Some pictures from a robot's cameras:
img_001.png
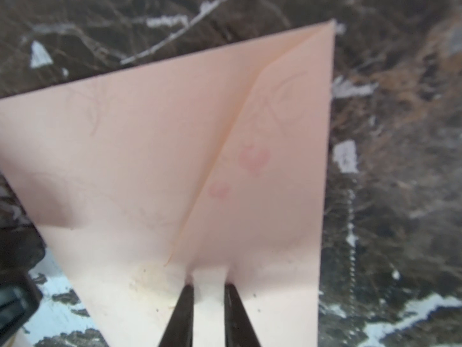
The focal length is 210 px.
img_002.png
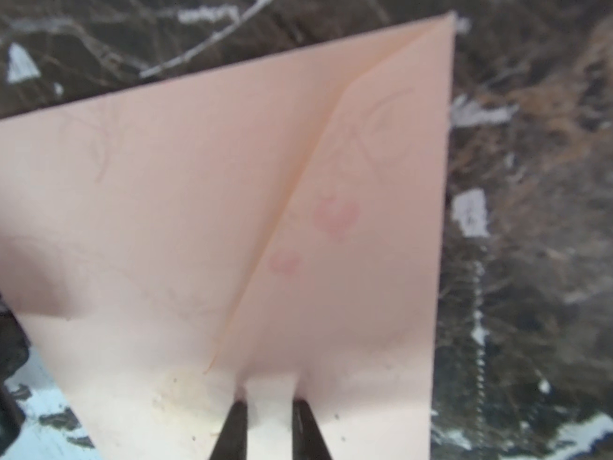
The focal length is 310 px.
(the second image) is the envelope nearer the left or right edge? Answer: Left.
